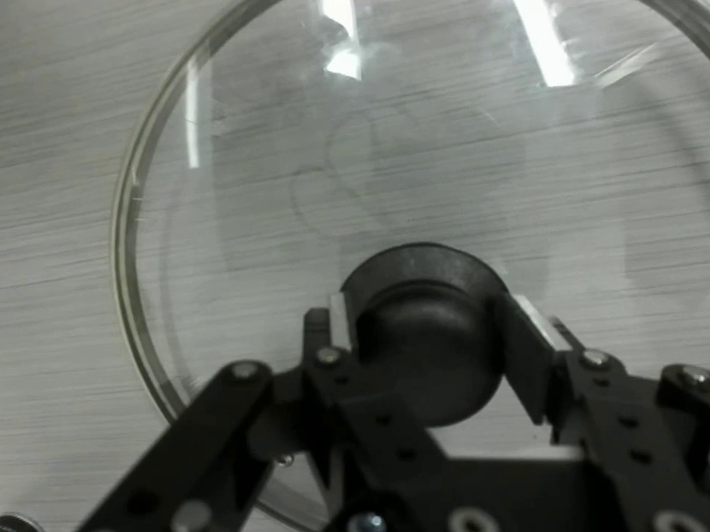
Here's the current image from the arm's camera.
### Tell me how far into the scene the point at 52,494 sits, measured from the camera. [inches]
11.6 inches.

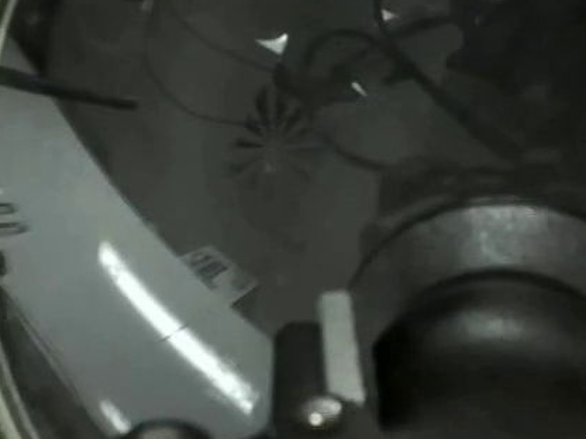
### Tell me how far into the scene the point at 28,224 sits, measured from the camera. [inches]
8.8 inches.

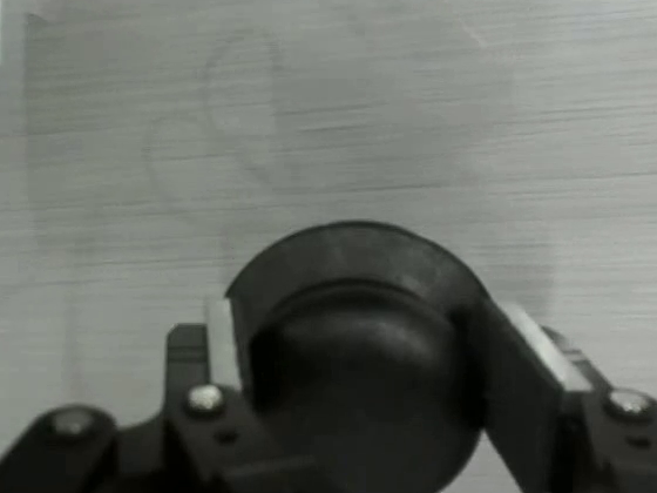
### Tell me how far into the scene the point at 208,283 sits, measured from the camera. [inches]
12.3 inches.

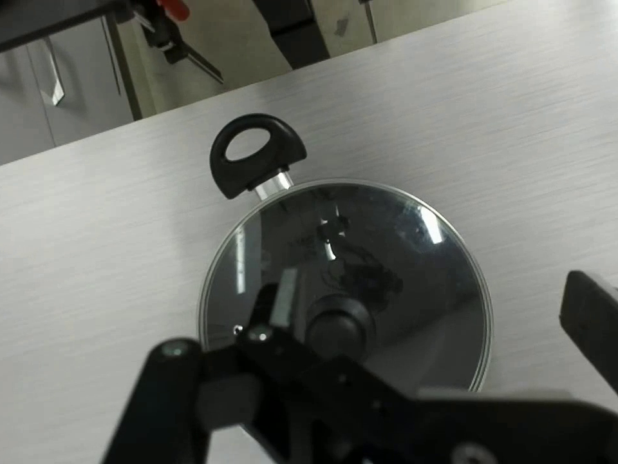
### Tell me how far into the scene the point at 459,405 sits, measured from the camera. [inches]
3.7 inches.

